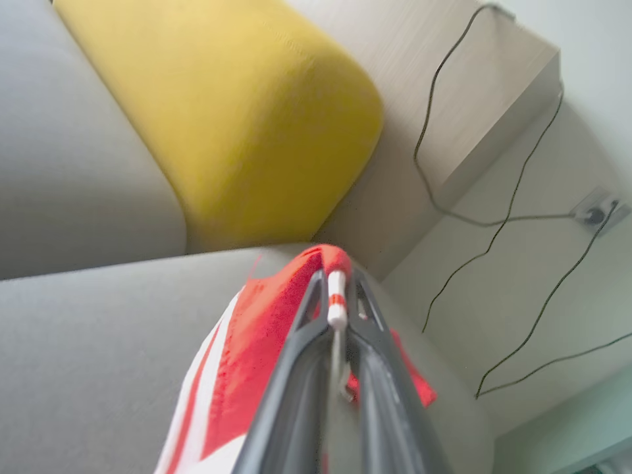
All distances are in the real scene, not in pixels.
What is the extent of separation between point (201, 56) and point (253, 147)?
212 mm

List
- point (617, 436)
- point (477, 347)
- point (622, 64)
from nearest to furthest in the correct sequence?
point (617, 436)
point (622, 64)
point (477, 347)

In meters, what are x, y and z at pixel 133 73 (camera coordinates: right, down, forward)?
(-0.403, -0.363, 0.743)

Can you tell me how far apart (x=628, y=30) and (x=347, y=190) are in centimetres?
67.6

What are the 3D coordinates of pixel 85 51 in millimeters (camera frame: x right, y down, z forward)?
(-606, -490, 881)

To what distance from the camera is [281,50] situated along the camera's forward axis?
20.37 inches

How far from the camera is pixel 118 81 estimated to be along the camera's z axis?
2.585 feet

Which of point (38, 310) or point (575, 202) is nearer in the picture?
point (38, 310)

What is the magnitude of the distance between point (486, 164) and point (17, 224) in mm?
866

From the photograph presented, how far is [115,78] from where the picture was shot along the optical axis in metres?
0.795

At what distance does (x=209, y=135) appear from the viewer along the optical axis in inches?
23.50

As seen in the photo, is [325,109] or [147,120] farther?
[147,120]

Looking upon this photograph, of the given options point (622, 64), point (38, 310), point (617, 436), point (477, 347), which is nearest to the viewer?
point (38, 310)

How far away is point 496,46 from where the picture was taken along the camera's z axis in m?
0.573

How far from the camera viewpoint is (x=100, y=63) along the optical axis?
839 millimetres

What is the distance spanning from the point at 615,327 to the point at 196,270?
34.82 inches

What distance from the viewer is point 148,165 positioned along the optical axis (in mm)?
591

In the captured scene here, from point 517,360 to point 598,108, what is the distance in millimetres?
625

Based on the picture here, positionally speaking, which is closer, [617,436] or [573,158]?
[617,436]

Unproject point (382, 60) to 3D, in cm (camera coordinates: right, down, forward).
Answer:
(14.9, -39.3, 71.9)

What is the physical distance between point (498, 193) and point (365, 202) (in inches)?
13.31

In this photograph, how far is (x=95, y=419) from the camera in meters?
0.247

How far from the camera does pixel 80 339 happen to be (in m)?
0.291
